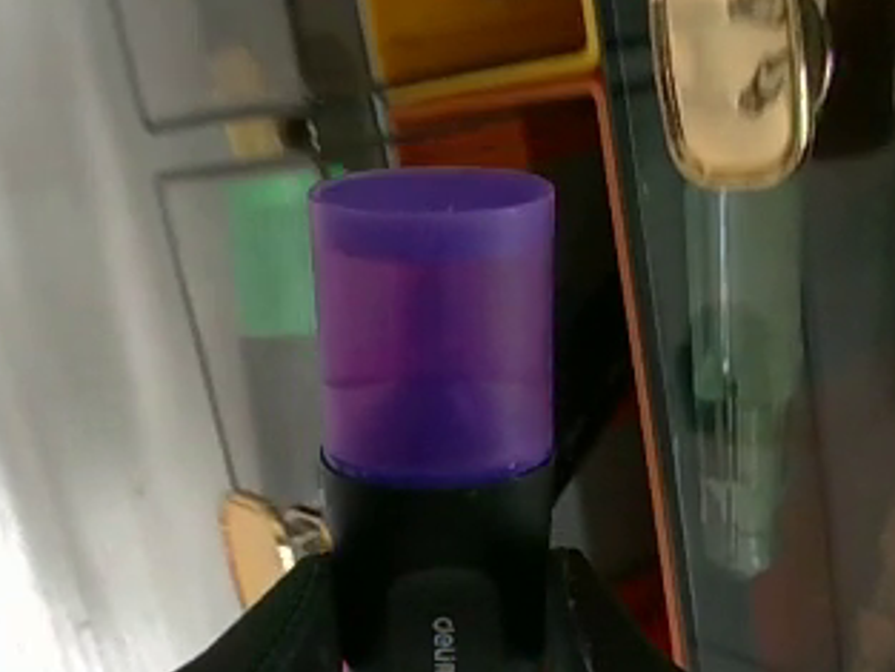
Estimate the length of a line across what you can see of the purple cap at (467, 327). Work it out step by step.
True size: about 2.4 cm
Edges: (321, 327), (550, 327)
Apparent size = 550 - 321 = 229 px
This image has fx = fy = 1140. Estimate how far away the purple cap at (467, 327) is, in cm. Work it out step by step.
Distance from the camera = focal length * true size / apparent size = 1140 * 2.4 / 229 = 11.9 cm
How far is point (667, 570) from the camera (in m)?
0.234
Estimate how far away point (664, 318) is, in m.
0.213
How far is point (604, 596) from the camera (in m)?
0.124
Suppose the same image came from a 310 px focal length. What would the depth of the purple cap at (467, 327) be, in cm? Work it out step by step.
Distance from the camera = focal length * true size / apparent size = 310 * 2.4 / 229 = 3.2 cm
